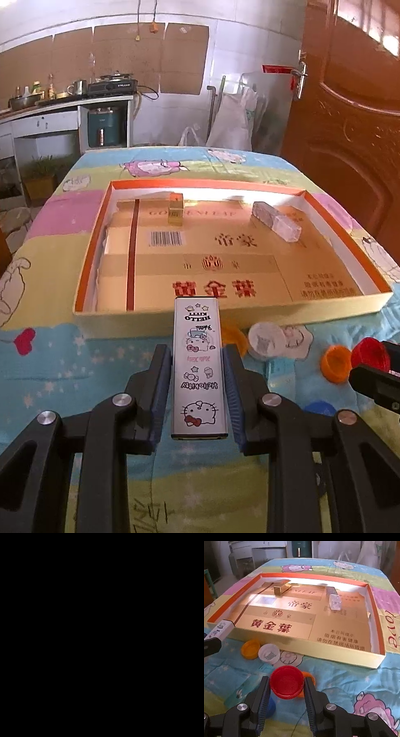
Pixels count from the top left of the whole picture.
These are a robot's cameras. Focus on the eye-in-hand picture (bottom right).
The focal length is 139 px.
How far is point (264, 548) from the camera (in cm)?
167.3
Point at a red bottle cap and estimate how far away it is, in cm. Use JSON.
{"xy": [287, 684], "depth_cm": 11.7}
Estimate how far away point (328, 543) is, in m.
1.512
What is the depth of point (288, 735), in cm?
12.9
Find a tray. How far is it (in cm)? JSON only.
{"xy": [335, 658], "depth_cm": 18.0}
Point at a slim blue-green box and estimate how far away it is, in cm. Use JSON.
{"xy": [237, 696], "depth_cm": 15.6}
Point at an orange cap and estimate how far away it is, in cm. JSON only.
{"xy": [250, 648], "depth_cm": 20.9}
